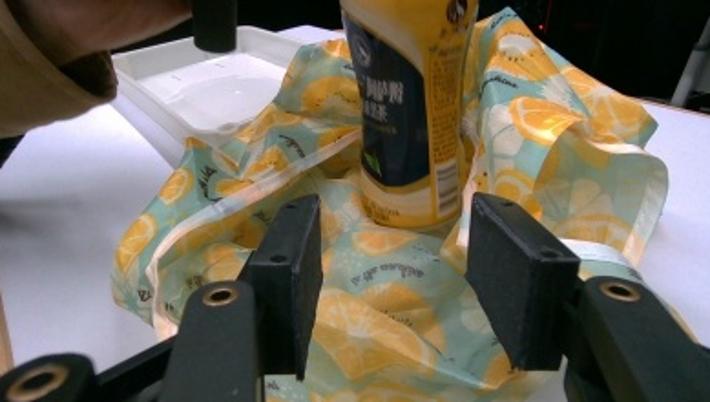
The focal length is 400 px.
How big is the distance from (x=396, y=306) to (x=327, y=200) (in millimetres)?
83

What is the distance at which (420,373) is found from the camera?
139 mm

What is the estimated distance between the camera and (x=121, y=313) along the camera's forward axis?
0.741 ft

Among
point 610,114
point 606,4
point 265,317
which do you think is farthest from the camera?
point 606,4

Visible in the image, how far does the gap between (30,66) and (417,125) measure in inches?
8.20

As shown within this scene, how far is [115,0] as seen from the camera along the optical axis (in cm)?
21.3

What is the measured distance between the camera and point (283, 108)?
245 mm

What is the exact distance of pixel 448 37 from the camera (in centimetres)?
16.0

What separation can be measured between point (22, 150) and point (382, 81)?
0.402 m

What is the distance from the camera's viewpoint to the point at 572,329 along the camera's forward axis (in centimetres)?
6.9

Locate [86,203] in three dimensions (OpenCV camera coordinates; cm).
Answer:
(-21.1, 0.2, 31.5)

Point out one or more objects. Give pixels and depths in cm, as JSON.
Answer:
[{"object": "bottle", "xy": [411, 95], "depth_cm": 17.5}]

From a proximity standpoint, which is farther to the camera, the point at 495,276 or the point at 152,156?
the point at 152,156

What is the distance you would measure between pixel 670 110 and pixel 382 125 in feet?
1.126

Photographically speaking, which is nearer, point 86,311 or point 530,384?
point 530,384

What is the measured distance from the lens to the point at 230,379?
0.050m

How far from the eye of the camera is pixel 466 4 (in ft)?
0.513

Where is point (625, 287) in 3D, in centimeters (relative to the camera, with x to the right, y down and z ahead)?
(4.6, 1.5, 6.6)
